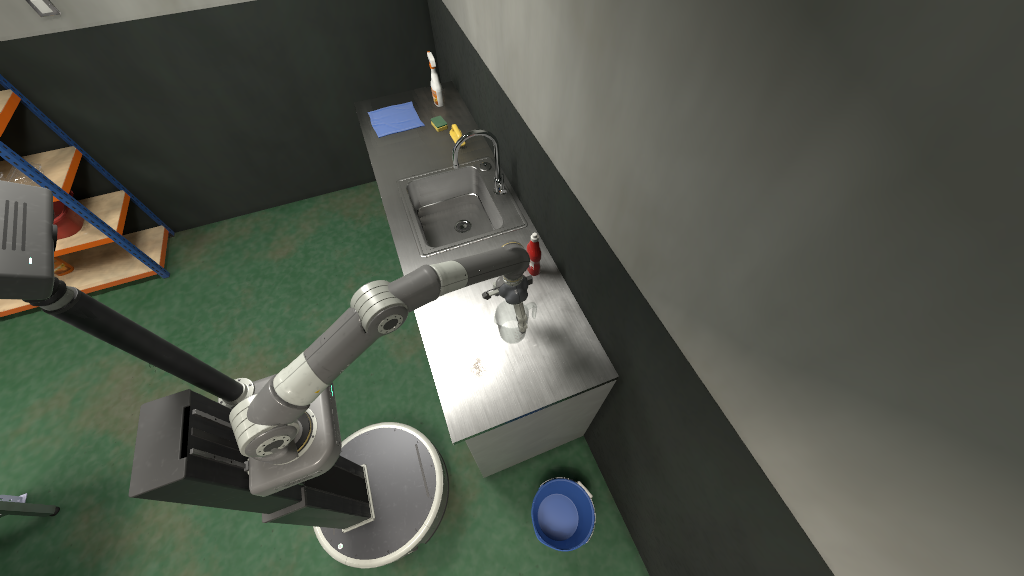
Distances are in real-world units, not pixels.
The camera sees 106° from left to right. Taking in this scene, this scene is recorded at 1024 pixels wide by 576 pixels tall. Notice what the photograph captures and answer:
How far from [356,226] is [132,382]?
165.1 cm

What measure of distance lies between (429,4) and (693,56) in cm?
236.5

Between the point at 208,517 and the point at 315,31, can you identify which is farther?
the point at 315,31

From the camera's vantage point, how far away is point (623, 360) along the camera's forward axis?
1317 mm

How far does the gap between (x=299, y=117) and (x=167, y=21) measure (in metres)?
0.76

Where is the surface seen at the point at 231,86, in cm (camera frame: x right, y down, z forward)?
(-172.8, -124.2, 240.4)

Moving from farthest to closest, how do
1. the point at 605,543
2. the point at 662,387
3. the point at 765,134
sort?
the point at 605,543
the point at 662,387
the point at 765,134

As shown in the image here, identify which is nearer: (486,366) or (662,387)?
(662,387)

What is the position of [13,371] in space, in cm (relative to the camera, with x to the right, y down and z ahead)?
(-307.2, 51.5, 240.4)

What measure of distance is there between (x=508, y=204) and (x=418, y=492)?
1395 millimetres

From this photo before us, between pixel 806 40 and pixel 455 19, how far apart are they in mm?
1934

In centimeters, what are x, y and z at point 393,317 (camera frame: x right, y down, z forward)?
(-25.7, 6.4, 84.6)

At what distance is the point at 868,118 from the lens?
449 millimetres

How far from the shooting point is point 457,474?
2.06 meters

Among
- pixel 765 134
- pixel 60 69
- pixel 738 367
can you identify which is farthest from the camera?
pixel 60 69

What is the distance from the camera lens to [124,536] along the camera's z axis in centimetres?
192.1

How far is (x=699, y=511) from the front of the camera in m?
1.14

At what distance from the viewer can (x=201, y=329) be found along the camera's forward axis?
8.361 ft

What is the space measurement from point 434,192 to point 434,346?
94.9cm

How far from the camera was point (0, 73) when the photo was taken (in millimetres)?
1996

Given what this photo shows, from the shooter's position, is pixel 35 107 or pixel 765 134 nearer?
pixel 765 134

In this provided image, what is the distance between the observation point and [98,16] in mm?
1968

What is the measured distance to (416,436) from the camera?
6.275 ft
